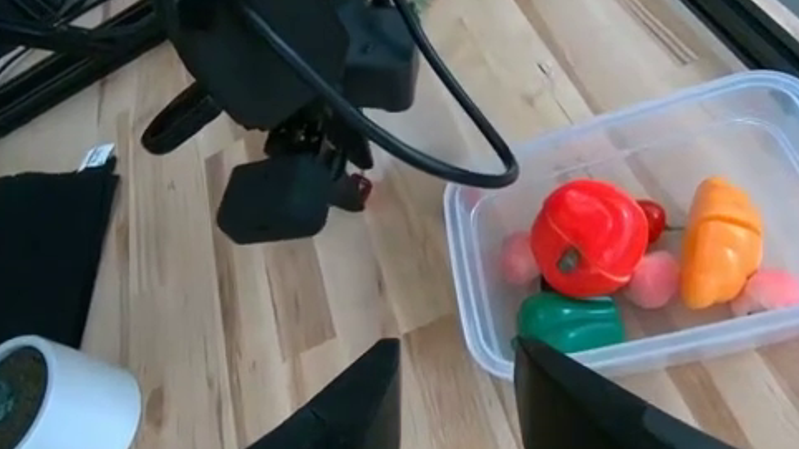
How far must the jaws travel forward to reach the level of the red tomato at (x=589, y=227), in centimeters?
16 centimeters
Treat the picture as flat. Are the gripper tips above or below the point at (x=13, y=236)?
Below
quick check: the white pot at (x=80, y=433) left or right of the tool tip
Left
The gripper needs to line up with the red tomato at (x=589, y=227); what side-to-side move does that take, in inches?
3 inches right
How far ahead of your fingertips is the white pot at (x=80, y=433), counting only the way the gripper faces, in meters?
0.20 meters
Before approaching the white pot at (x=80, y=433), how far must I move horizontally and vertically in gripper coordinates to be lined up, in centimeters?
23 centimeters left, then 17 centimeters down
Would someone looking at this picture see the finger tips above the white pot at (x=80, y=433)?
Yes
